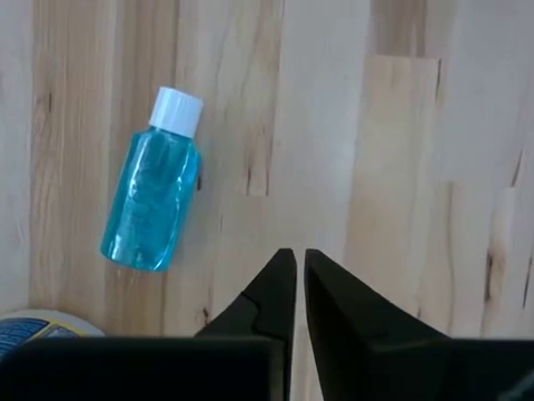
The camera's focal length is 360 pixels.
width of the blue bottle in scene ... 3.6 cm
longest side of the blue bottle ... 9.1 cm
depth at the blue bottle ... 17.6 cm
